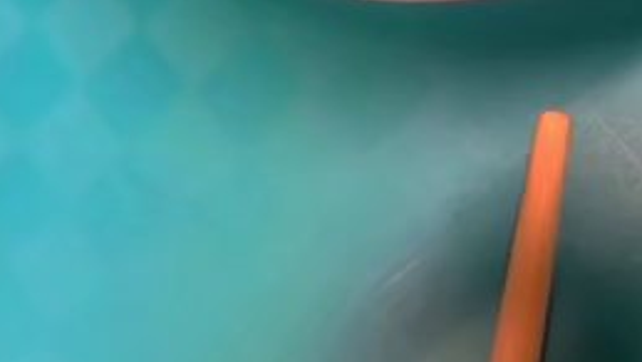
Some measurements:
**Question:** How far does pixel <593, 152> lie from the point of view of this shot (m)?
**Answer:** About 0.098 m

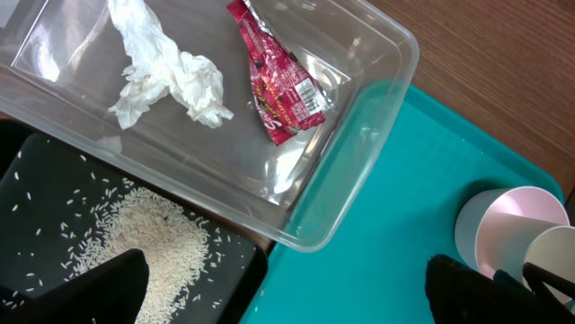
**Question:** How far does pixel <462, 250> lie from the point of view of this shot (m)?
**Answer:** About 0.331 m

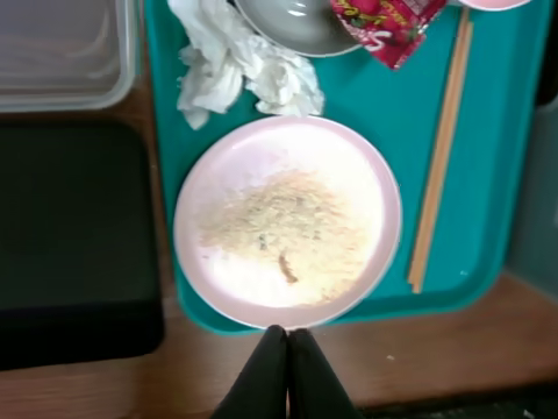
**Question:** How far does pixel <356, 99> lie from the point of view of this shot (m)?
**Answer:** About 0.301 m

